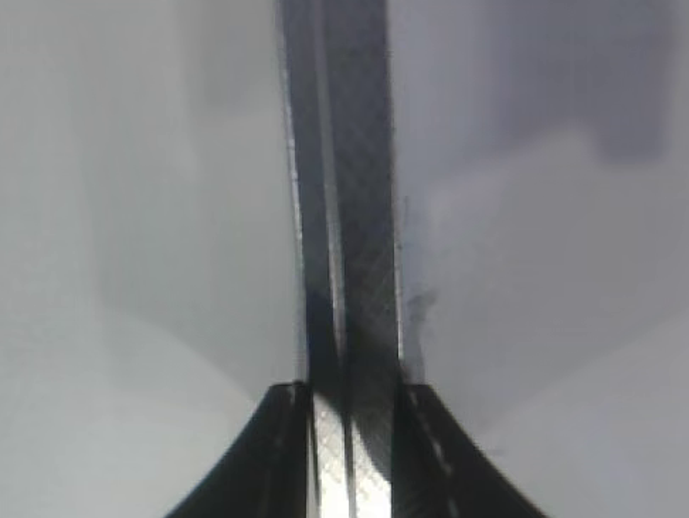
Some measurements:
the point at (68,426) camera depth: 13 centimeters
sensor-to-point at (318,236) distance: 12 centimeters
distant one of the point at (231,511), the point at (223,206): the point at (223,206)
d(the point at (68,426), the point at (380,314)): 6 centimeters
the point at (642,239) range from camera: 14 centimeters
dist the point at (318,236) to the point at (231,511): 6 centimeters
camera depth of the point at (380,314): 13 centimeters
